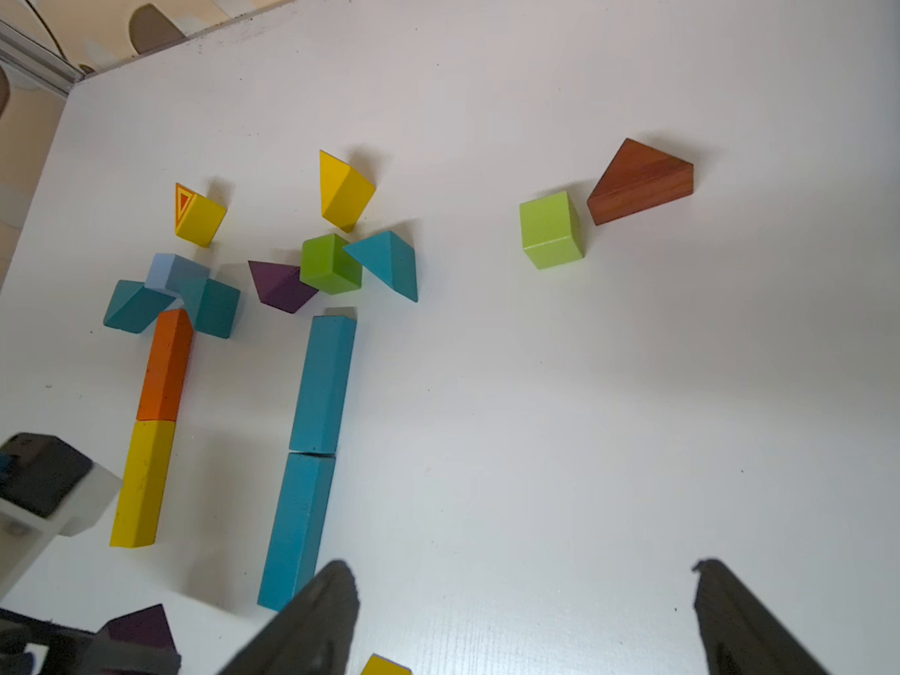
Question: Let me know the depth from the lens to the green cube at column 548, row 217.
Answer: approx. 25.8 centimeters

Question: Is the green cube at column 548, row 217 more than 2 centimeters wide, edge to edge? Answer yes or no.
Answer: yes

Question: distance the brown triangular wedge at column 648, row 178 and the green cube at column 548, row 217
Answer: approx. 5.8 centimeters

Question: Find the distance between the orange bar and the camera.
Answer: approx. 37.6 centimeters

